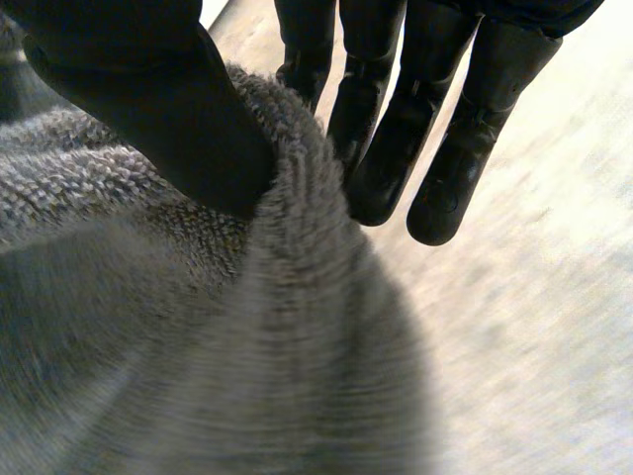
**Please report the distance between the lens and pixel <602, 373>. Round it.**
47 cm.

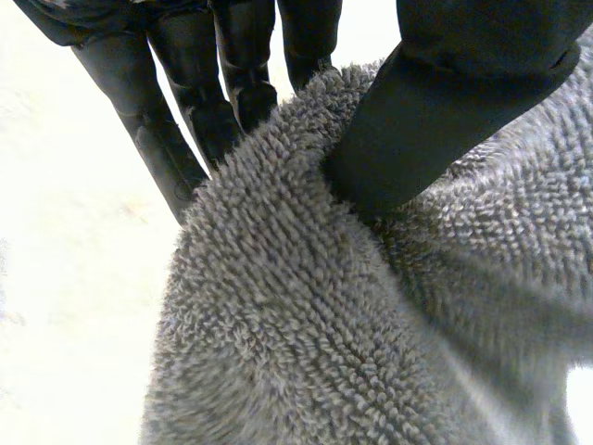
**Please report the distance between the lens and pixel <87, 211>. Round it.**
56 cm.

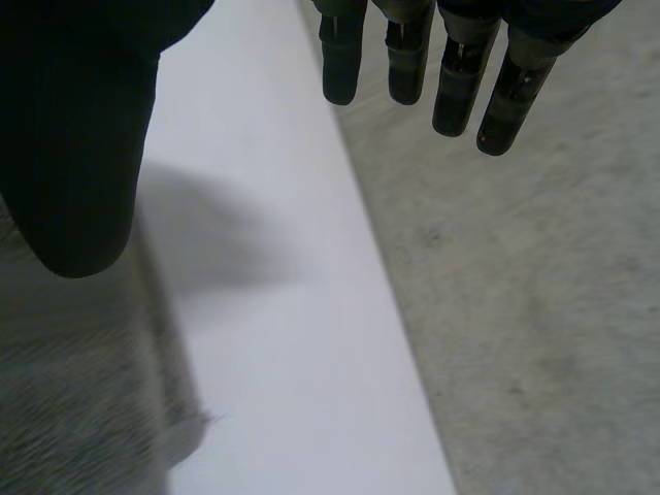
**Please report the distance between the lens and pixel <368, 447>. Round it.**
36 cm.

